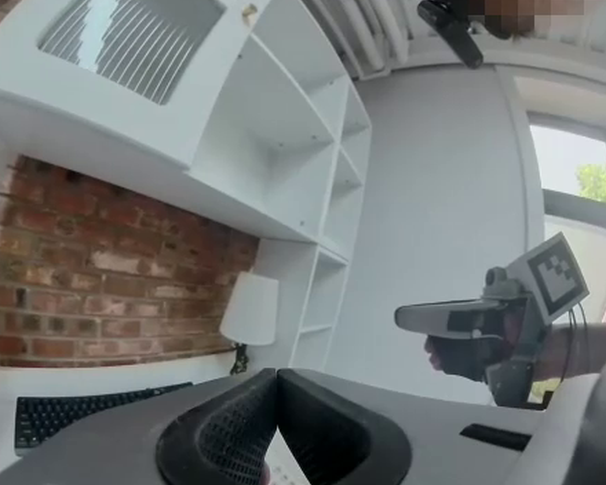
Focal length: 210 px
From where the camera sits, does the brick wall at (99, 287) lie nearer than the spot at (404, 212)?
Yes
